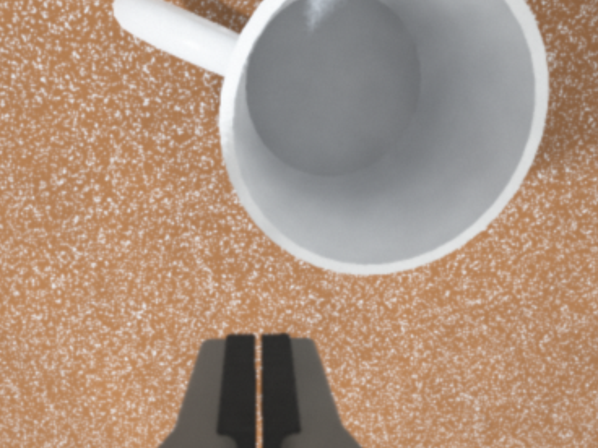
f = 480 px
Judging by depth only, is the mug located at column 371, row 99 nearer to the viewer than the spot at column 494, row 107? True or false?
false
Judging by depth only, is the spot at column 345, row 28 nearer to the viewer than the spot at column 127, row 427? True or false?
true
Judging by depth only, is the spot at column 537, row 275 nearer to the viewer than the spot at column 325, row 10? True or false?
false
